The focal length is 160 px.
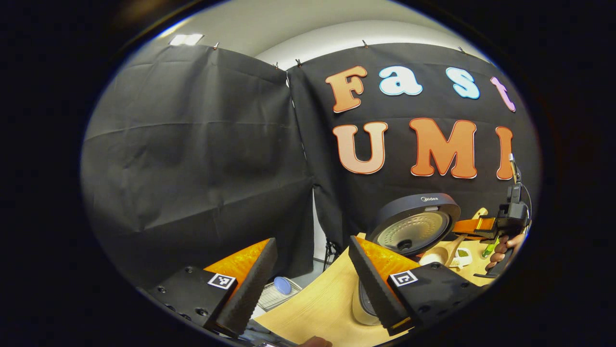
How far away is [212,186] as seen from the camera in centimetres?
51.7

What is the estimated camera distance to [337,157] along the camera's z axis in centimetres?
98.0

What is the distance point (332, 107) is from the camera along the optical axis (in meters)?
0.888

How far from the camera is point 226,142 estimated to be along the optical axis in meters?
0.584

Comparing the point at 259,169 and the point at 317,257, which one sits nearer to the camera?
the point at 259,169

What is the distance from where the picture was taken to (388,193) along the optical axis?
75.9 cm

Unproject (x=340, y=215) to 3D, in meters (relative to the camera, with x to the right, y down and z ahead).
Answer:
(0.233, 0.345, 1.098)

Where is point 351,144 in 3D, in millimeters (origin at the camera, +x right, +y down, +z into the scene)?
(249, -197, 857)

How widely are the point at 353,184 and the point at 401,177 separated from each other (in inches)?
12.36

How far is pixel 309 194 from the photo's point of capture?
106.1 cm

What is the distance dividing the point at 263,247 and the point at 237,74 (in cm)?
94.2

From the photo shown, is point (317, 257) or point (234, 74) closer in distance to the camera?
point (234, 74)

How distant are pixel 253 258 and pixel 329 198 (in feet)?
3.285

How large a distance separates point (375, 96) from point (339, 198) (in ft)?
2.616

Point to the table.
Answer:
(317, 303)

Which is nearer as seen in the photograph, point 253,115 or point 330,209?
point 253,115

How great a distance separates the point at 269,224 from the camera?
2.448 ft

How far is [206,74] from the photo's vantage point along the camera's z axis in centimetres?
45.6
